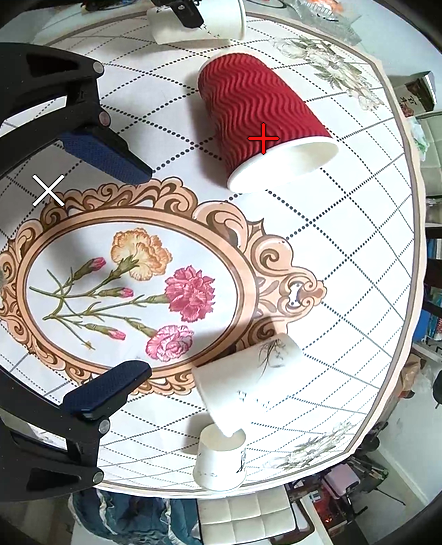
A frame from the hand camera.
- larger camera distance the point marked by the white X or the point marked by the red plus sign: point marked by the white X
